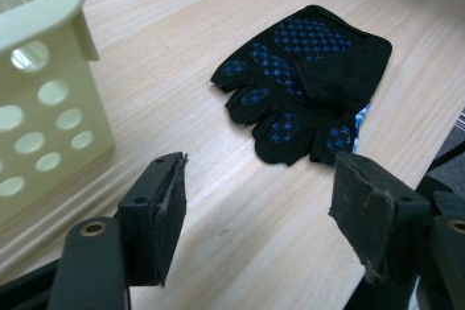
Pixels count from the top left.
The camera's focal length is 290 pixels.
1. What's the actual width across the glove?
0.085 m
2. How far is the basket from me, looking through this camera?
0.098 m
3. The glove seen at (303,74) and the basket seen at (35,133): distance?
0.130 m
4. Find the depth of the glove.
0.162 m
